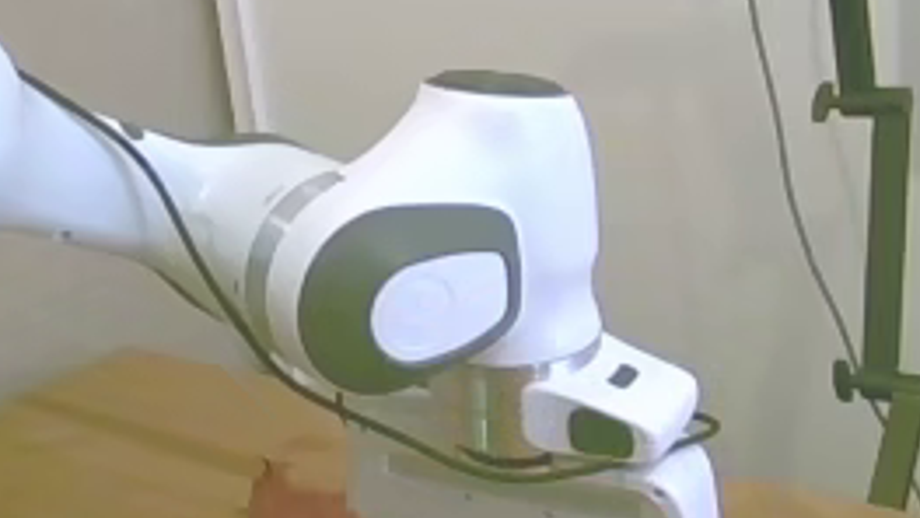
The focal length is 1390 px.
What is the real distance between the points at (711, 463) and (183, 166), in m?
0.291
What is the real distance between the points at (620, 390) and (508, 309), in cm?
8.3
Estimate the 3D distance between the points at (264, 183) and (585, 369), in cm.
17.6
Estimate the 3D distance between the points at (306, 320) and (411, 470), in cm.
18.1
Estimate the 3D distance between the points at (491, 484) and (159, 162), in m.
0.236
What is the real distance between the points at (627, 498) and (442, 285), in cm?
16.1
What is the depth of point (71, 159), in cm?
61.8
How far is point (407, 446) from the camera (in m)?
0.728
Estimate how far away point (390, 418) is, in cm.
72.6
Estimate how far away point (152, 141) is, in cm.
65.1
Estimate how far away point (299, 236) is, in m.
0.595
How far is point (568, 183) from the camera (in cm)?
63.2
